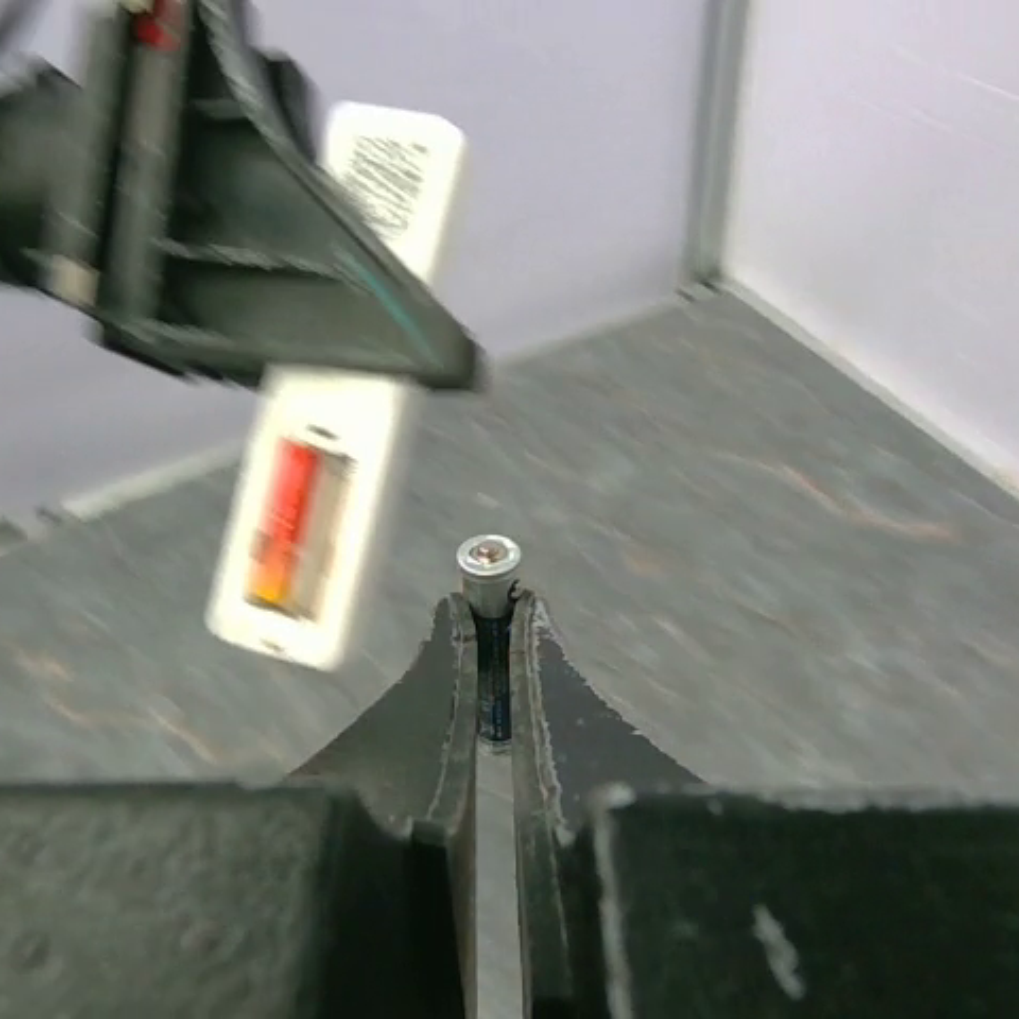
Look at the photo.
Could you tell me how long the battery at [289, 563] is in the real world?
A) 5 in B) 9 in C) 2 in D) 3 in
C
